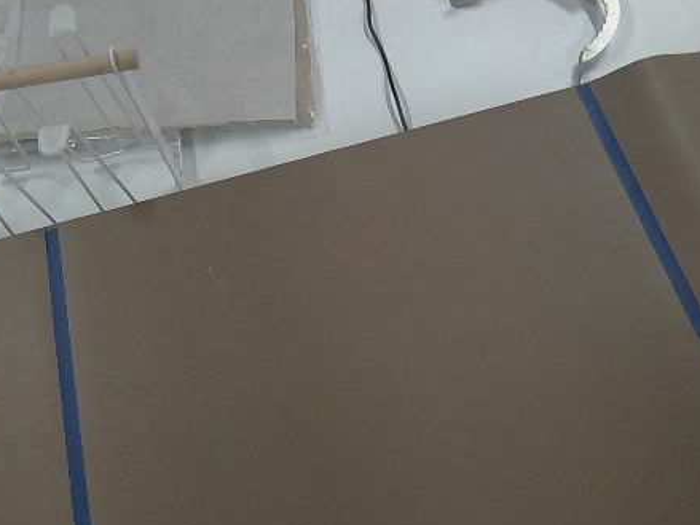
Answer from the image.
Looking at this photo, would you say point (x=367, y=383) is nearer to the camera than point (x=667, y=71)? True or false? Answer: true
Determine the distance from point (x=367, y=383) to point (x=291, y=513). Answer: 9.2 centimetres
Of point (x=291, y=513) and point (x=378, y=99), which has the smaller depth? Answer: point (x=291, y=513)
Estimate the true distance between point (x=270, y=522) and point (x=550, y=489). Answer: 16.8 centimetres
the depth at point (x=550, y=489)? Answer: 44.1 centimetres
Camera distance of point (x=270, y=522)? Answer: 44.3 centimetres
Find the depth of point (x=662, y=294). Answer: 48.5 centimetres
